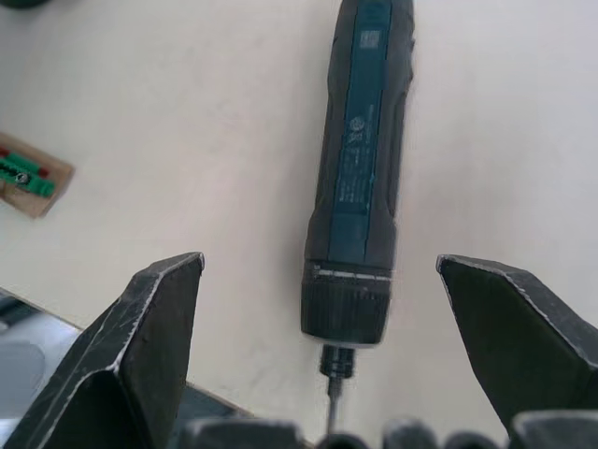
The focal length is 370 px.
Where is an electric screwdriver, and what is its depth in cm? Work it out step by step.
Pixel: (359, 178)
Endpoints: (313, 211), (395, 219)
Apparent size = √((395 - 313)² + (219 - 211)²) = 82 px
Physical size ≈ 3.4 cm
Depth = focal length · physical size / apparent size = 370 · 3.4 / 82 = 15.3 cm
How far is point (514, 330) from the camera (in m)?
0.07
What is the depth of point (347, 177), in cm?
14.7
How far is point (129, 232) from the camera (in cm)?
18.2
